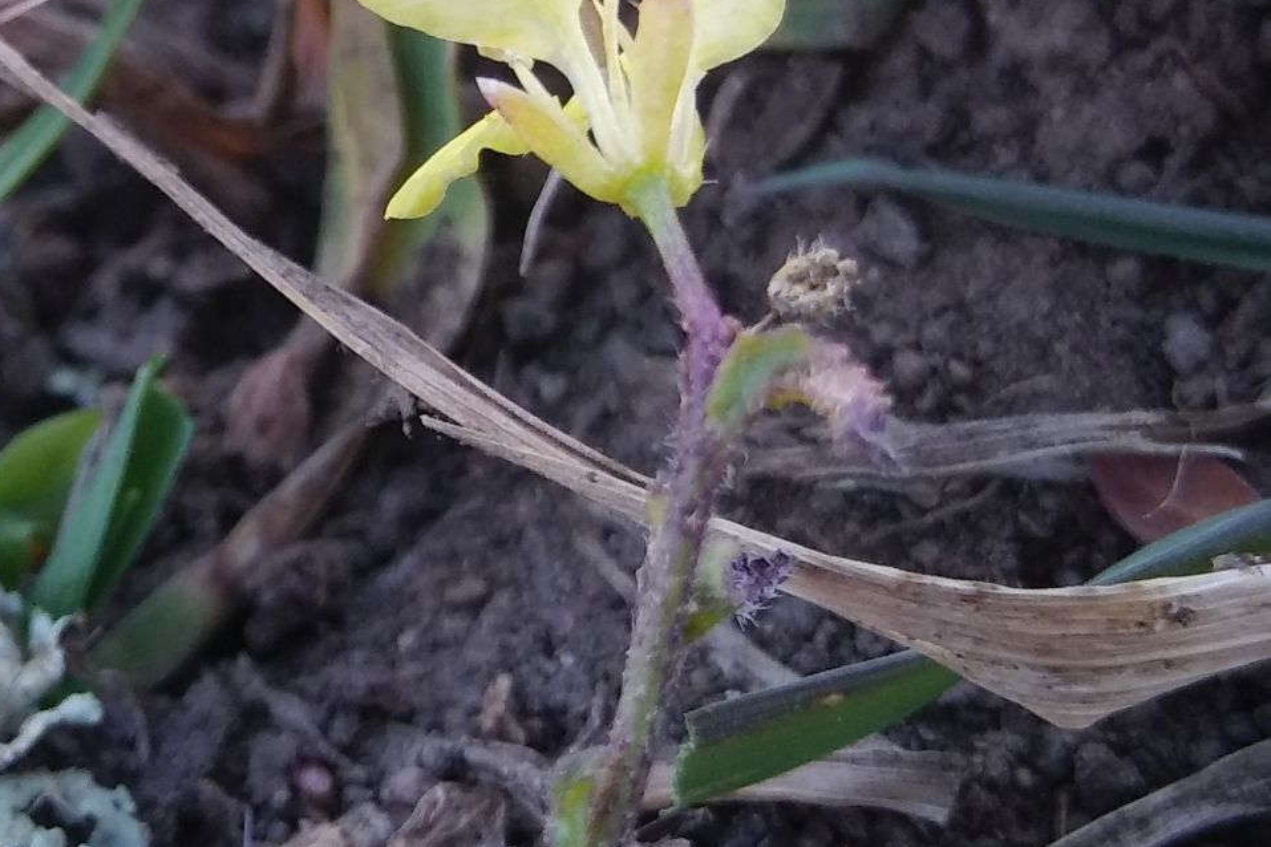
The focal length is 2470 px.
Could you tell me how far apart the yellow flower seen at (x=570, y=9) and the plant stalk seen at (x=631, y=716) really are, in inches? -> About 1.3 in apart.
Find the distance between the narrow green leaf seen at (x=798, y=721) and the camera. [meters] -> It's about 0.123 m away.
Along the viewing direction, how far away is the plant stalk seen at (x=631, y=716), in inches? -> Its depth is about 4.2 in.
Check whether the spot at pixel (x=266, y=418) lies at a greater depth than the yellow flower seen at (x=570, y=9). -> yep
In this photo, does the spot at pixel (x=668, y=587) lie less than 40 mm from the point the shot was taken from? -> nope
